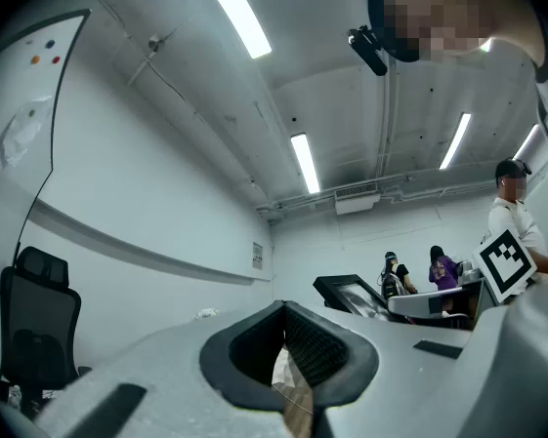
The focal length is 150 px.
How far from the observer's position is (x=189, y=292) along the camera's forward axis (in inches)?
64.05

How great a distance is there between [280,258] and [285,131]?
281.3cm

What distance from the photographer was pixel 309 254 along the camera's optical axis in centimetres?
338.7

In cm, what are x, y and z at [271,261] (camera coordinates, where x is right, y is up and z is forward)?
(-8.1, -109.1, 363.4)

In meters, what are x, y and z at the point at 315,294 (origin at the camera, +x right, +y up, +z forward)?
(0.901, -1.669, 2.945)

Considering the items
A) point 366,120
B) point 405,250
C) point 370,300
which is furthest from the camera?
point 405,250

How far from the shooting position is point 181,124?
1.66 m

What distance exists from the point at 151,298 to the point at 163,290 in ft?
0.55

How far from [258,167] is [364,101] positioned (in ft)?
6.83

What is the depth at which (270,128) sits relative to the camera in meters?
2.06

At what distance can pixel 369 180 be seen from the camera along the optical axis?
2.46 metres

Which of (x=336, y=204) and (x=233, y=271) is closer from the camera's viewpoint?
(x=233, y=271)

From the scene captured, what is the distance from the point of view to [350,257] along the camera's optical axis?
2987 millimetres

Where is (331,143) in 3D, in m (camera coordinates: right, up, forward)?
(1.000, 1.348, 2.362)

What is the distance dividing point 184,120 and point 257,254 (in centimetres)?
269.4

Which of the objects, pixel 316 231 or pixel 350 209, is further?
pixel 316 231

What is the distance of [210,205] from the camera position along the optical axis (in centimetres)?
216.0

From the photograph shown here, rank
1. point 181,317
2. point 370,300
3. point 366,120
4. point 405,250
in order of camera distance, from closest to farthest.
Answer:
point 370,300
point 181,317
point 366,120
point 405,250

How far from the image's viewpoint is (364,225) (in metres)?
3.12

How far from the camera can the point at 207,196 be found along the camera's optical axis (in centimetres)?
212.9

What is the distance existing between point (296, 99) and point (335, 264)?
3.19m

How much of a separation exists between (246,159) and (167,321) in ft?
8.58
